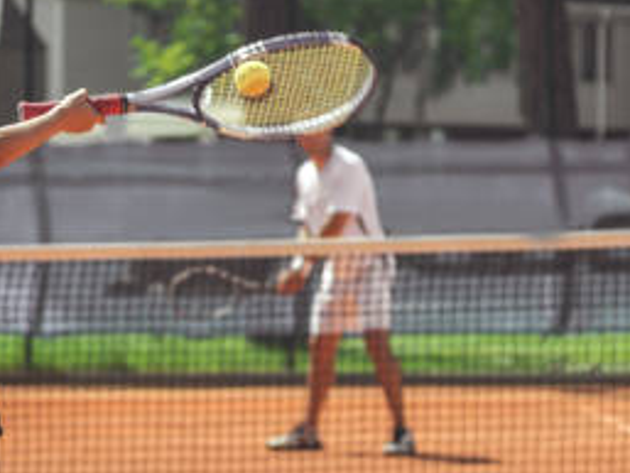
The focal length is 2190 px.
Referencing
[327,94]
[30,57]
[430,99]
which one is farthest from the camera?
[430,99]

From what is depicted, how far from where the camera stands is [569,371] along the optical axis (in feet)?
55.3

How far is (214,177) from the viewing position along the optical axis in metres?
16.8

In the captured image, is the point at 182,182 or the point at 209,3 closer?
the point at 182,182

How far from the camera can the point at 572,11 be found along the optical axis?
49494mm

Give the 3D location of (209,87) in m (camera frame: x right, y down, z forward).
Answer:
(-0.25, -0.36, 5.24)

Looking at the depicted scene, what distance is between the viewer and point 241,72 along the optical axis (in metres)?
5.23

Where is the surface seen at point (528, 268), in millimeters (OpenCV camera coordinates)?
(1638, 246, 16887)

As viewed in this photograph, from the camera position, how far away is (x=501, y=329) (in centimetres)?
1585

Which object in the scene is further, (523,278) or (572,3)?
(572,3)

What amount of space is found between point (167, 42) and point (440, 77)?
6.12 meters

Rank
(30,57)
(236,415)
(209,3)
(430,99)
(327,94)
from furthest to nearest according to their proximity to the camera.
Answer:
(430,99), (209,3), (30,57), (236,415), (327,94)

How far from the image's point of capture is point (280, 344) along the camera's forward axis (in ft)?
57.6

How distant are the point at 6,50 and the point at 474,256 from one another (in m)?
5.33

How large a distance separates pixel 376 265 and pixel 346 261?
14.1 inches

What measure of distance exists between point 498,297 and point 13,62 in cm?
564

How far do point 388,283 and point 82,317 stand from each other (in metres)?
5.61

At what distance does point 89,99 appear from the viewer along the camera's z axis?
4649 mm

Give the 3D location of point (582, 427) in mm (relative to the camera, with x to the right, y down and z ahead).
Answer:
(1632, 1167, 13389)

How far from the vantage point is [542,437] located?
1274cm

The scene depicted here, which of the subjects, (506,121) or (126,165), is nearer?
(126,165)

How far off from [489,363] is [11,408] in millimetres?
4375

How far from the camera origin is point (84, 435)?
42.5ft
